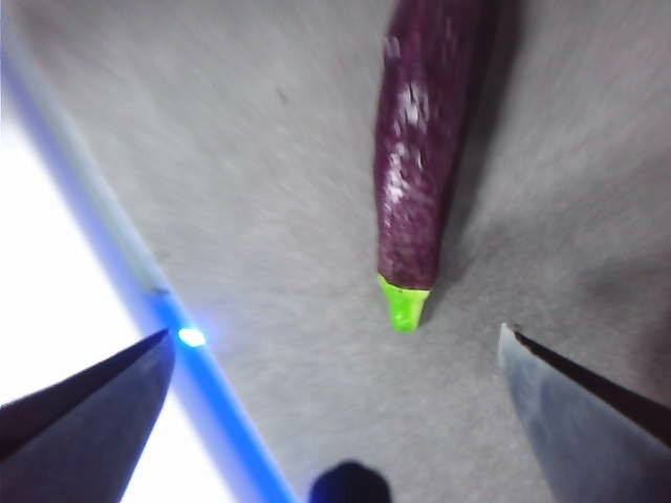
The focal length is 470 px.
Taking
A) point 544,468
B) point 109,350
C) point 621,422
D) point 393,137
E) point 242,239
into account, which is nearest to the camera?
point 621,422

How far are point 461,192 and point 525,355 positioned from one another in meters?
0.115

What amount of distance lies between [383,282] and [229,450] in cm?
13.4

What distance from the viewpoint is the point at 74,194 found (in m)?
0.279

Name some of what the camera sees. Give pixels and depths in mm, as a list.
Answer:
- eggplant [419, 158]: 189 mm

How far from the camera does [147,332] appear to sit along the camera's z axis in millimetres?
269

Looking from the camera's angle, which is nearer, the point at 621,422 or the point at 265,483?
the point at 621,422

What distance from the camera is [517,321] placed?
0.699 ft

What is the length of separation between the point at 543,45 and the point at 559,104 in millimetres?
27

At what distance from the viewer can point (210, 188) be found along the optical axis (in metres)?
0.250

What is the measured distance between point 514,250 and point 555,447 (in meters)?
0.118

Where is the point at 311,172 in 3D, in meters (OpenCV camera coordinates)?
(-0.016, -0.039, 0.236)

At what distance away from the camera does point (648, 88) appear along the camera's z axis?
197mm

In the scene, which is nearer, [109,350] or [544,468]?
[544,468]

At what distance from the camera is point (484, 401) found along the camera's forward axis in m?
0.218

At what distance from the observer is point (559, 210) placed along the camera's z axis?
8.15 inches

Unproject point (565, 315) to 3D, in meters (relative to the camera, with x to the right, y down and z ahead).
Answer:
(0.097, 0.029, 0.208)

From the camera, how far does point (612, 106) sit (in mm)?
201
